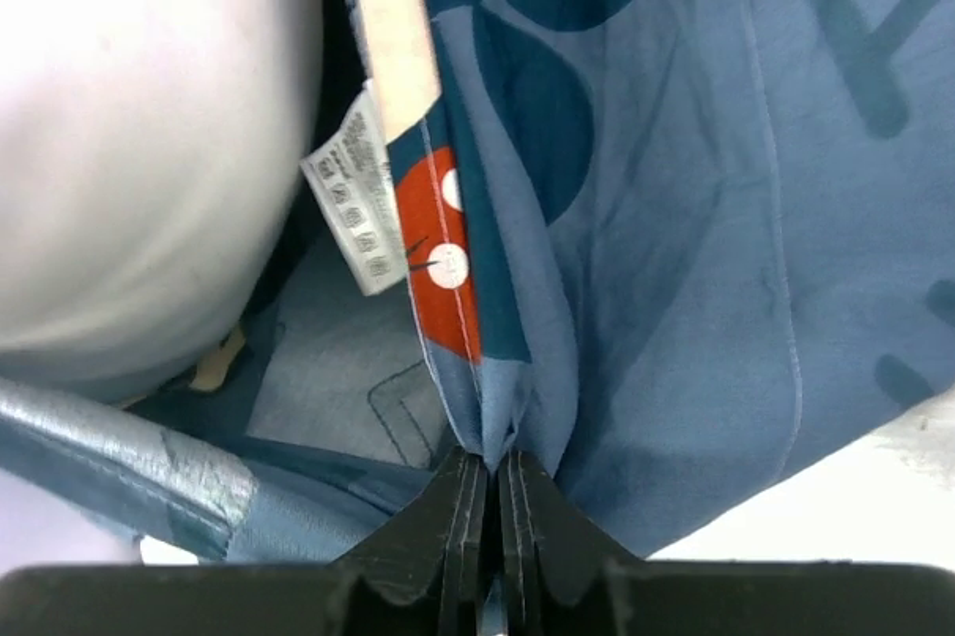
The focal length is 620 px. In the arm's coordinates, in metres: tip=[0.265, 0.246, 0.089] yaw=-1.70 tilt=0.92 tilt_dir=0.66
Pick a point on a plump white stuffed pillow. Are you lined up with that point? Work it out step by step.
Plump white stuffed pillow: at (155, 118)
Spot straight below the gripper: (597, 406)
Error right in the image ≈ -0.064 m
Error up in the image ≈ 0.076 m
Image right, in the arm's axes = (cos(yaw), sin(yaw)) = (cos(-1.70), sin(-1.70)) = (-0.129, -0.992)
Image up, in the arm's axes = (-sin(yaw), cos(yaw)) = (0.992, -0.129)
Move = error right · image right + error up · image up = -0.064 · (-0.129, -0.992) + 0.076 · (0.992, -0.129) = (0.084, 0.054) m
New position = tip + move = (0.265, 0.246) + (0.084, 0.054) = (0.349, 0.300) m
Distance to move = √(0.084² + 0.054²) = 0.100 m
Lined up (within 0.02 m)? 0.100 ≥ 0.02, so no
